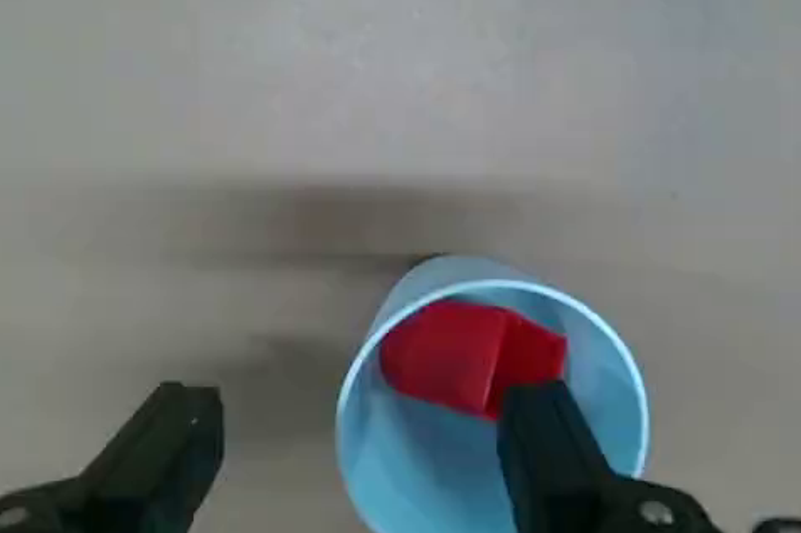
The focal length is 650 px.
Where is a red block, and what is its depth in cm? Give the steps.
Position in the image: (470, 353)
Opposite edges: (455, 408), (488, 306)
Size in pixels = sqrt((488 - 455)^2 + (408 - 306)^2) = 107 px
Real size ≈ 3.1 cm
Depth = focal length * real size / size in pixels = 650 * 3.1 / 107 = 18.8 cm
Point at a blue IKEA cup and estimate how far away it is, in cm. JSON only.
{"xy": [445, 496], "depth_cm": 18.5}
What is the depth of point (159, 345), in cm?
23.3
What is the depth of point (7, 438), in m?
0.234
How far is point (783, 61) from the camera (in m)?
0.234
